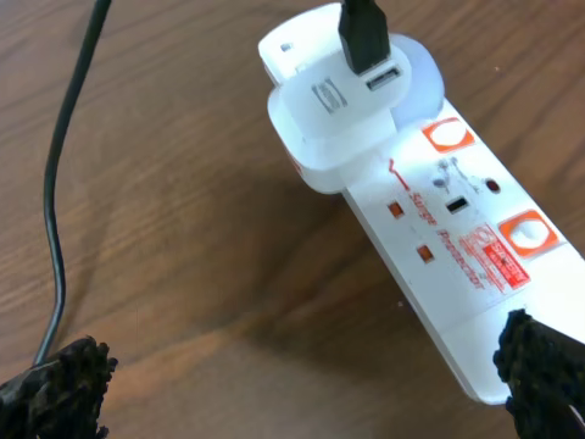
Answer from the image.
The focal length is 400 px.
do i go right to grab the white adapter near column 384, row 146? Yep.
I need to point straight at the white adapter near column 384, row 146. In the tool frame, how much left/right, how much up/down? Right: 3.9 cm, up: 3.1 cm.
